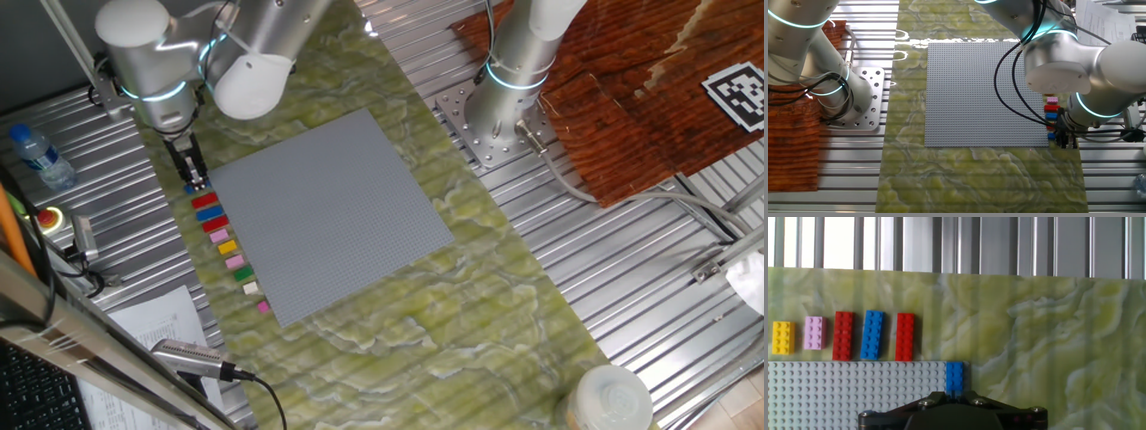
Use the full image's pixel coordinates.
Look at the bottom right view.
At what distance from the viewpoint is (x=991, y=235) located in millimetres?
278

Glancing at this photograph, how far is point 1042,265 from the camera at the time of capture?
28.0cm

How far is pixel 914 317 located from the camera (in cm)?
27.2

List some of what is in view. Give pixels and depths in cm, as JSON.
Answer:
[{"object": "small blue studded plastic brick", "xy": [954, 377], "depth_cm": 26.4}, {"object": "yellow brick", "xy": [782, 337], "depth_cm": 25.8}, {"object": "green marbled counter", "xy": [1045, 335], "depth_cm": 27.7}, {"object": "large flat grey studded baseplate", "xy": [851, 391], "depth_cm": 26.8}]

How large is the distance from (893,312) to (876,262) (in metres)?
0.05

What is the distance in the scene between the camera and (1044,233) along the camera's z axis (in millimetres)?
280

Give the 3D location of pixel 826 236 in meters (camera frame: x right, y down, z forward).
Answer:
(-0.134, -0.086, 0.273)

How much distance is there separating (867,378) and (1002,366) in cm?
13.7

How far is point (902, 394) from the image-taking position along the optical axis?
0.886 feet

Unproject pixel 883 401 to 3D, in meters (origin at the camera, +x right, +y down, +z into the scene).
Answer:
(-0.075, 0.080, 0.269)

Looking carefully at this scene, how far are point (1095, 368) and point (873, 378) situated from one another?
228 millimetres

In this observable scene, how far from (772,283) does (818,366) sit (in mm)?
95

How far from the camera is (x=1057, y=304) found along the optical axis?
0.28m

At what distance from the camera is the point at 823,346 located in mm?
267

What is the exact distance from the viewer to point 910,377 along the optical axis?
270 mm
